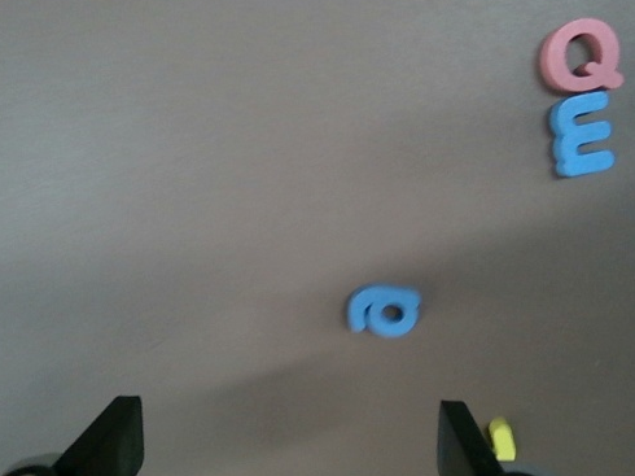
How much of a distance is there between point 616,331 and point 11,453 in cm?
32.5

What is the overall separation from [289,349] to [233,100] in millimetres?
126

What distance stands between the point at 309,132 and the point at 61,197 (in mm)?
123

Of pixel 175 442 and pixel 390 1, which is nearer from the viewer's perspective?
pixel 390 1

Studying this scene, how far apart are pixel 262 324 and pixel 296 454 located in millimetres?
75

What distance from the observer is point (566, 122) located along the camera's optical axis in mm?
230

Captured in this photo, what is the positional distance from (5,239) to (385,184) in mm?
187

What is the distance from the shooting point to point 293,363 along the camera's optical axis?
25.9cm

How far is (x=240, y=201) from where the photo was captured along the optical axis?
243mm

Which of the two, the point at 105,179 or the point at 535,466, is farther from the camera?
the point at 535,466

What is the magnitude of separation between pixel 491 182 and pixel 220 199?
13.1 centimetres

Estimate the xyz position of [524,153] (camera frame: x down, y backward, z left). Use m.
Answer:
(-0.040, -0.239, -0.099)

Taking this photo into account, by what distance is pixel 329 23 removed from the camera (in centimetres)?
22.7

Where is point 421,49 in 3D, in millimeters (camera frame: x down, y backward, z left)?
(-87, -230, -48)

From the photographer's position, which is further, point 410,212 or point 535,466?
point 535,466

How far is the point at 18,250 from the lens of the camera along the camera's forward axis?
247 millimetres

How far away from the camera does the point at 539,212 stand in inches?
9.63

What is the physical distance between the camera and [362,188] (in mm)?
242

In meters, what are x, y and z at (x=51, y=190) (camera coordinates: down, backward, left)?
(-0.023, -0.241, 0.128)

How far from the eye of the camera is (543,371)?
0.855 ft

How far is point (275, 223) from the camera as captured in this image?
0.245m
